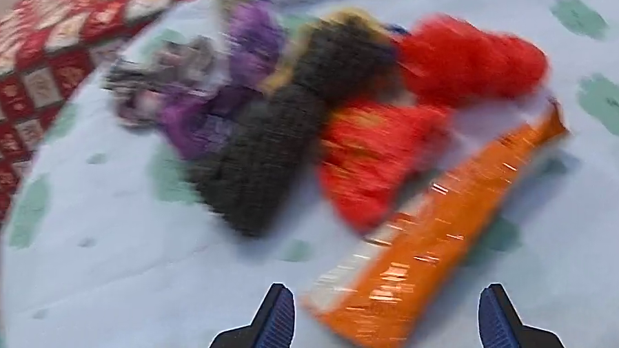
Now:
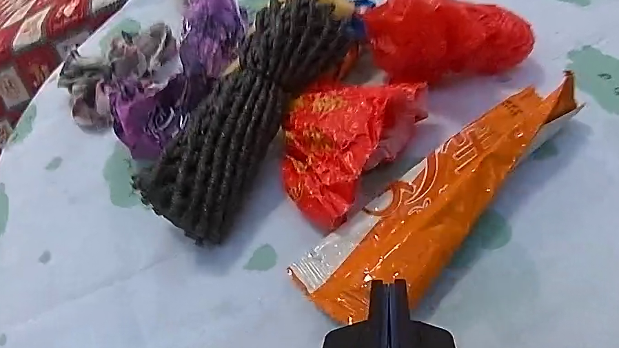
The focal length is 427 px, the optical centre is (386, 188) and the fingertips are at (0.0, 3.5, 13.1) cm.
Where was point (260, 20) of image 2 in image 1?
[308, 41]
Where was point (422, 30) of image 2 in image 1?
[449, 57]
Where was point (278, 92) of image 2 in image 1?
[321, 106]
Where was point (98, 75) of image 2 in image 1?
[142, 80]
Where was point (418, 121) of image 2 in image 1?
[443, 138]
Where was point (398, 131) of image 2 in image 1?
[427, 146]
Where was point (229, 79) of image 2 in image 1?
[281, 92]
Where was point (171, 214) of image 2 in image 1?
[220, 207]
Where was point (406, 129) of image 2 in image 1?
[433, 146]
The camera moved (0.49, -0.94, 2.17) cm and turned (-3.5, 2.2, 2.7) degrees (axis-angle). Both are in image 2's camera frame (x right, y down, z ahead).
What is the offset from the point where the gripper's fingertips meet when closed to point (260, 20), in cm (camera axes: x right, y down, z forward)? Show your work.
In image 1: (308, 41)
Lens distortion: too large to triangulate
Estimated depth: about 19.1 cm
Right of the camera: about -6.2 cm
Down from the camera: about -8.3 cm
From the fingertips = (right, down, depth) - fingertips = (-6.2, -8.3, 19.1) - (0.0, 3.5, 13.1) = (-6.2, -11.8, 6.0) cm
Between the fingers? no
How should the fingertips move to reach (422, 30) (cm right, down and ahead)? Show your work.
In image 1: (449, 57)
Lens distortion: small
Corrected for the turn = (449, 57) rotated by (3.5, -2.2, -2.7) degrees = (427, 26)
Shift in x = 427 - 422 = 5 px, too small to triangulate
Estimated depth: about 19.1 cm
Right of the camera: about 1.7 cm
Down from the camera: about -7.5 cm
From the fingertips = (right, down, depth) - fingertips = (1.7, -7.5, 19.1) - (0.0, 3.5, 13.1) = (1.7, -11.0, 6.0) cm
Between the fingers? no
